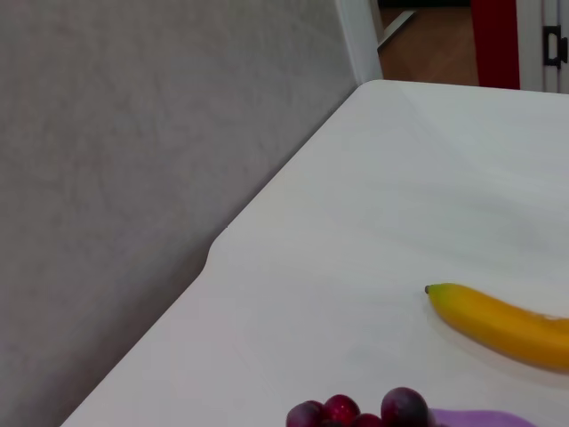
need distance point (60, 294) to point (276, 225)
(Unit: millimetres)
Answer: 269
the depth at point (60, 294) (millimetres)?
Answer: 612
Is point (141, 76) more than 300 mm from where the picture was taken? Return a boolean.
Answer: True
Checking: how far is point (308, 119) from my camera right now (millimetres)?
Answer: 853
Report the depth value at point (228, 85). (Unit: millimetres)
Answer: 718
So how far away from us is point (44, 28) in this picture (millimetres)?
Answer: 534
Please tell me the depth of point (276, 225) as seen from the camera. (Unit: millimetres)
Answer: 704
